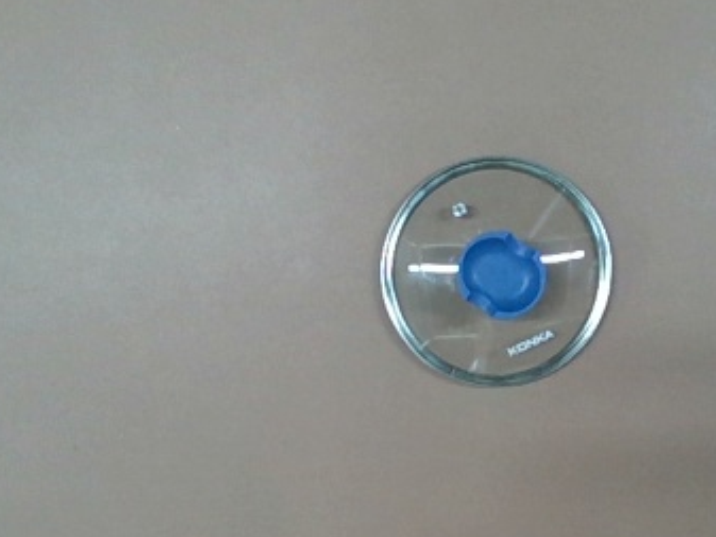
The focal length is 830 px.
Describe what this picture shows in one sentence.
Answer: A round clear glass lid with a metal rim, a blue round piece at its center and the word KONKA on it lies on a plain grayish-brown surface.
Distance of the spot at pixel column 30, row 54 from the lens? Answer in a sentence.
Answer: The spot at pixel column 30, row 54 sits 65.8 cm from the camera.
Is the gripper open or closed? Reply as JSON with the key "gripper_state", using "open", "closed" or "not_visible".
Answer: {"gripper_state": "not_visible"}
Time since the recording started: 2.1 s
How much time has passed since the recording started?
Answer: 2.1 seconds have passed since the recording started.
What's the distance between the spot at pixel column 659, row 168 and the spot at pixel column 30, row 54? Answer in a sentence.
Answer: The direct distance between the spot at pixel column 659, row 168 and the spot at pixel column 30, row 54 works out to 47.5 cm.
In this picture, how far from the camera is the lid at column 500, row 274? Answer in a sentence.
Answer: The distance from the camera to the lid at column 500, row 274 is 56.3 cm.
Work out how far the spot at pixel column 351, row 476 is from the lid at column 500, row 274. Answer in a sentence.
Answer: The straight-line distance between the spot at pixel column 351, row 476 and the lid at column 500, row 274 is 20.3 cm.
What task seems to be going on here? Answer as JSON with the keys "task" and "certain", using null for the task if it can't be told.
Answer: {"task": null, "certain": false}
